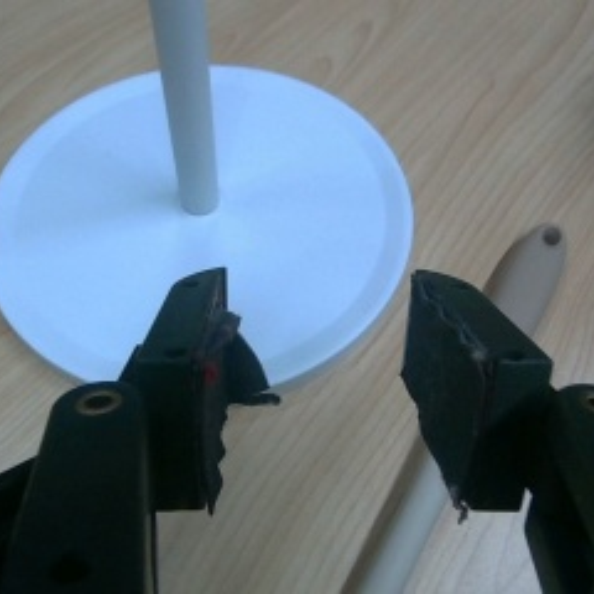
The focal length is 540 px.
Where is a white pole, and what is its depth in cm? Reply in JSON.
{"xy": [194, 115], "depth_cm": 21.9}
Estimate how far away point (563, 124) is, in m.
0.316
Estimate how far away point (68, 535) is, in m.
0.052
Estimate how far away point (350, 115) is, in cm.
30.1
